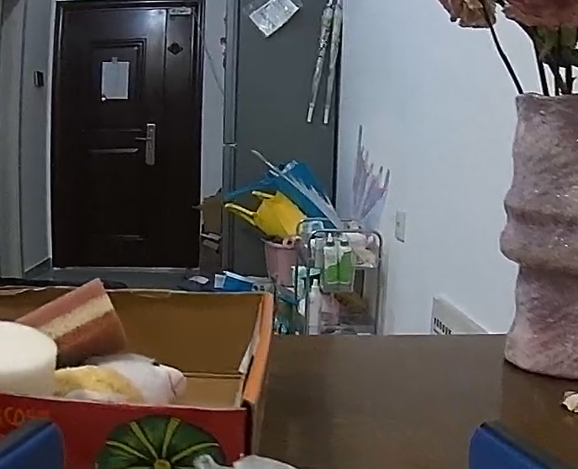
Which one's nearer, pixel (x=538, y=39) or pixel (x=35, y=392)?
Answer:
Pixel (x=35, y=392)
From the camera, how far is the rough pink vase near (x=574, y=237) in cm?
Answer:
45.7 cm
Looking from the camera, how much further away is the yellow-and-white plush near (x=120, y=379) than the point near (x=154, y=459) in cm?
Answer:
6.1 cm
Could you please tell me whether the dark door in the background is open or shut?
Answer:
The dark door is shut.
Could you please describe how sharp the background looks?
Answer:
Somewhat soft and grainy
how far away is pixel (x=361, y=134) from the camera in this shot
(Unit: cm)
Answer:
242.5 cm
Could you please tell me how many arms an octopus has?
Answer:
An octopus has eight arms.
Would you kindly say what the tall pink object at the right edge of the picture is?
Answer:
A textured vase holding flowers
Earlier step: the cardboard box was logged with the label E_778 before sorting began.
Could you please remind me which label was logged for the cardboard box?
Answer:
E_778
